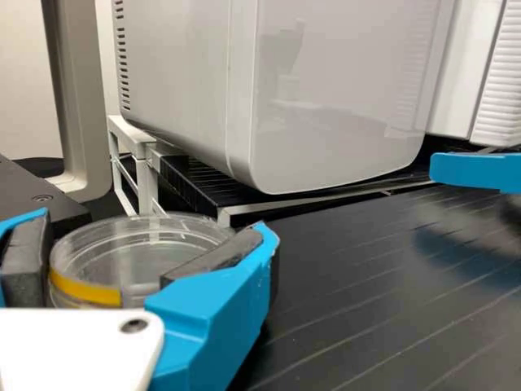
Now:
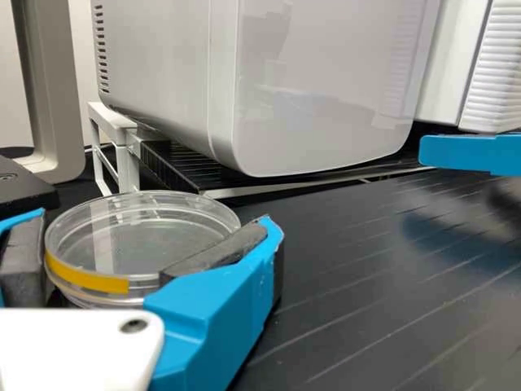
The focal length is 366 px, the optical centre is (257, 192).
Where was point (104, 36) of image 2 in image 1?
[125, 56]
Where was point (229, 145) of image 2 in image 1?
[245, 161]
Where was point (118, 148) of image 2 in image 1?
[138, 162]
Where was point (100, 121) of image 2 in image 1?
[120, 134]
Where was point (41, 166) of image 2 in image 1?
[72, 186]
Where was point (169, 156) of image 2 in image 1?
[188, 172]
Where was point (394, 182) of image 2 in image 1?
[406, 197]
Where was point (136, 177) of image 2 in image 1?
[155, 190]
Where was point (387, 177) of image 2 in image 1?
[399, 191]
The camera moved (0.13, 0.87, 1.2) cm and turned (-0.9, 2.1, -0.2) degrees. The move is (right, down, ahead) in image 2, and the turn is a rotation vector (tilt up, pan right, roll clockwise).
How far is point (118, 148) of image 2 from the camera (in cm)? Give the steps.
Same point in image 1: (138, 162)
Lens distortion: small
With the camera's turn undone = (138, 162) rotated by (0.9, -2.1, 0.2) degrees = (123, 155)
Parallax in y = 155 − 148 = 7 px, too small to triangulate
Depth by eye ≈ 51.7 cm
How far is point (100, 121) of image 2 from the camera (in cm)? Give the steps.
Same point in image 1: (120, 134)
Lens distortion: small
With the camera's turn undone = (120, 134) rotated by (0.9, -2.1, 0.2) degrees = (104, 127)
Parallax in y = 127 − 121 = 6 px, too small to triangulate
Depth by eye ≈ 60.5 cm
